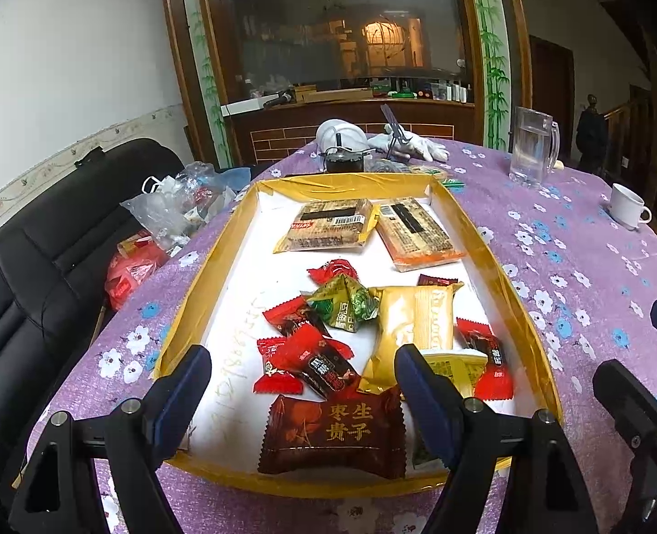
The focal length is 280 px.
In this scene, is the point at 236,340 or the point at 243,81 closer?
the point at 236,340

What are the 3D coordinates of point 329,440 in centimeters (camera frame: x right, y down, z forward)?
(0.2, 8.0, 11.3)

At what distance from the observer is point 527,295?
0.679 ft

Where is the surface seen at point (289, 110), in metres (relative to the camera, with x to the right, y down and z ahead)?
(-0.164, -0.714, 1.133)

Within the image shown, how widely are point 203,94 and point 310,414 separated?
1726 mm

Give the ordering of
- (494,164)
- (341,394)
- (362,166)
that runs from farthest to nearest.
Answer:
(494,164)
(362,166)
(341,394)

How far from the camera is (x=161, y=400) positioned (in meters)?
0.067

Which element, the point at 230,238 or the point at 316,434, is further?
the point at 230,238

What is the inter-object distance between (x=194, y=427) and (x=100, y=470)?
0.280 ft

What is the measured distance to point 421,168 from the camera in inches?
17.24

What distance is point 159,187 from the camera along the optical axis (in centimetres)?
103.4

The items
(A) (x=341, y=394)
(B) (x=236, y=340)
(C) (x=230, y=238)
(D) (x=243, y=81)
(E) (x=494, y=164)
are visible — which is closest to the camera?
(A) (x=341, y=394)

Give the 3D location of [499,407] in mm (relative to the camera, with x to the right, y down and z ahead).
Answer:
(110, 86, 136)

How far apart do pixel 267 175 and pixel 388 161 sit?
0.661 ft

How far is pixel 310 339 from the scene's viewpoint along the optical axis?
0.173m

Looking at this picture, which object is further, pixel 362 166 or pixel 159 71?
pixel 159 71

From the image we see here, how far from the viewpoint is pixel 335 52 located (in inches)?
43.41

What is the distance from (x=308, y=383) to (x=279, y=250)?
0.154m

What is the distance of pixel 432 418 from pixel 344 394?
0.085 m

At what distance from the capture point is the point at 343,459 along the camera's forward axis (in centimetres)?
11.0

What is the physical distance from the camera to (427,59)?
1.009 m

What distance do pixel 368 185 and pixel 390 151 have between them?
0.657ft

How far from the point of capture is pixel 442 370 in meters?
0.134
